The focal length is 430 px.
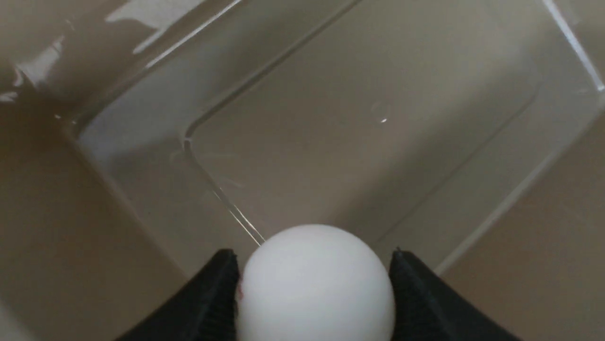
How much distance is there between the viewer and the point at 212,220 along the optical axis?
0.614ft

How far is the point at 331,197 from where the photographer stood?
202mm

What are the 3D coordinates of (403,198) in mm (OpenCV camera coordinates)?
(49, 11, 212)

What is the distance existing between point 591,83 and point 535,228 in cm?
10.3

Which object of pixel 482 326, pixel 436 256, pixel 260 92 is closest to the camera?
pixel 482 326

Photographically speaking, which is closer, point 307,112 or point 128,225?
point 128,225

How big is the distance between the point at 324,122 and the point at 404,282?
11.4 centimetres

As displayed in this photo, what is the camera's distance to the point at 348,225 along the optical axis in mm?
204

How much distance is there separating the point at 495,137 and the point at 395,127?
0.192 ft

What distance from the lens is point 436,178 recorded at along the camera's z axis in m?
0.218

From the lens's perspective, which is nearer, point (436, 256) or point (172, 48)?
point (172, 48)

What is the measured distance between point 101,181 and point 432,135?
0.511 ft

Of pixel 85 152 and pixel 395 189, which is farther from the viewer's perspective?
pixel 395 189

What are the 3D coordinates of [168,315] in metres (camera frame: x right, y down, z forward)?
(-0.026, 0.027, 0.082)

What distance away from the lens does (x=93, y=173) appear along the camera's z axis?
0.175 meters

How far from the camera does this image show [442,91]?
0.721 feet

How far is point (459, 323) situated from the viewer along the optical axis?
79 millimetres

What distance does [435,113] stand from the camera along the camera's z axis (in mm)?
218

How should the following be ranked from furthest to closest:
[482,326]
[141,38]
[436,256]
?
[436,256]
[141,38]
[482,326]

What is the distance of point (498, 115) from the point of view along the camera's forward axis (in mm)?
229

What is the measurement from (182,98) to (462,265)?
0.515 feet

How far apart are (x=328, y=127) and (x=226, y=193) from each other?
5.7 cm

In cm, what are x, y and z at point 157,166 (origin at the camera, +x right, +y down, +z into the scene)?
(-6.2, -0.4, 18.1)
